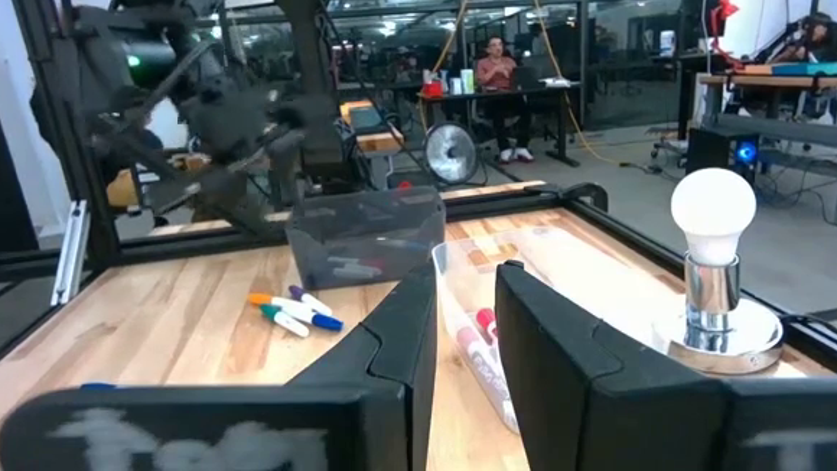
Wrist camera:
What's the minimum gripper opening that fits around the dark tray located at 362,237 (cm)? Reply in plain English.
Somewhere near 11.3cm.
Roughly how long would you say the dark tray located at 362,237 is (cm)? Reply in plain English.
It's 18.0cm long.
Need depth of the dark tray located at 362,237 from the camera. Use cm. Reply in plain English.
I'd estimate 55.2cm.
